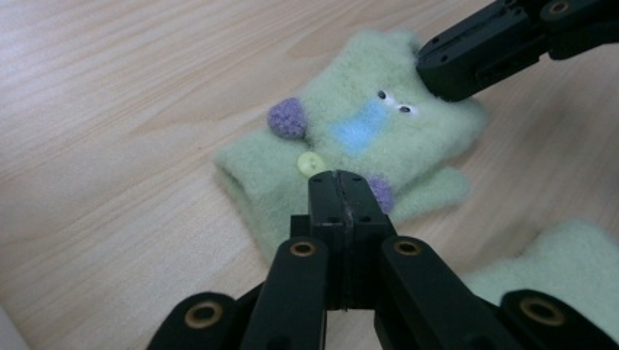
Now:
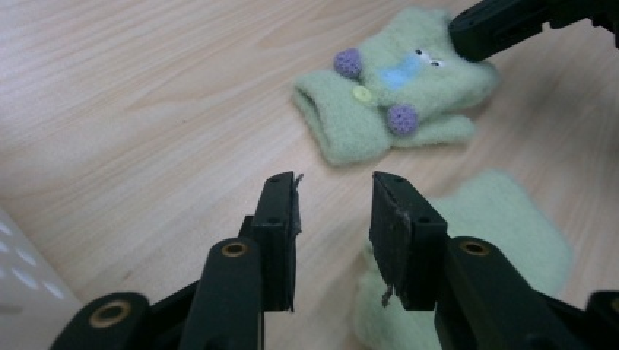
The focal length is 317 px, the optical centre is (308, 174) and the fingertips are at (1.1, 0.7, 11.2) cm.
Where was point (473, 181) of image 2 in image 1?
[557, 236]
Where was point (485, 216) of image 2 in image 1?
[576, 285]
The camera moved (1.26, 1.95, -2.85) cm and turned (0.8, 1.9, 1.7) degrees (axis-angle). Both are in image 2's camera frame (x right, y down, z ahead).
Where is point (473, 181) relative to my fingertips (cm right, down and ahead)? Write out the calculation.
In image 1: (557, 236)
Lens distortion: small
Corrected for the turn = (557, 236) rotated by (-0.8, -1.9, -1.7) degrees = (543, 232)
Disparity in x = 543 - 473 = 70 px
Pixels from centre = 543 - 308 = 235 px
Depth = (focal length · move right - pixels from centre · move ahead) / disparity = (317 · 1.26 - 235 · (-2.85)) / 70 = (399.42 - (-669.75)) / 70 = 1069.17 / 70 = 15.3 cm
Right of the camera = (x - centre x) · depth / focal length = (473 - 308) · 15.3 / 317 = 8.0 cm
Down from the camera = (y - centre y) · depth / focal length = (181 - 174) · 15.3 / 317 = 0.3 cm
Offset = (right, down, depth) - fingertips = (8.0, 0.3, 15.3) - (1.1, 0.7, 11.2) = (6.9, -0.4, 4.1) cm
Is that point where the fingertips would close? no
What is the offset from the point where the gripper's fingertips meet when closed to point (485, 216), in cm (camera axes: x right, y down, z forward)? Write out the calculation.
In image 1: (576, 285)
Lens distortion: small
Corrected for the turn = (576, 285) rotated by (-0.8, -1.9, -1.7) degrees = (563, 279)
Disparity in x = 563 - 485 = 78 px
Pixels from centre = 563 - 308 = 255 px
Depth = (focal length · move right - pixels from centre · move ahead) / disparity = (317 · 1.26 - 255 · (-2.85)) / 78 = (399.42 - (-726.75)) / 78 = 1126.17 / 78 = 14.4 cm
Right of the camera = (x - centre x) · depth / focal length = (485 - 308) · 14.4 / 317 = 8.0 cm
Down from the camera = (y - centre y) · depth / focal length = (216 - 174) · 14.4 / 317 = 1.9 cm
Offset = (right, down, depth) - fingertips = (8.0, 1.9, 14.4) - (1.1, 0.7, 11.2) = (6.9, 1.2, 3.2) cm
Is that point where the fingertips would close? no
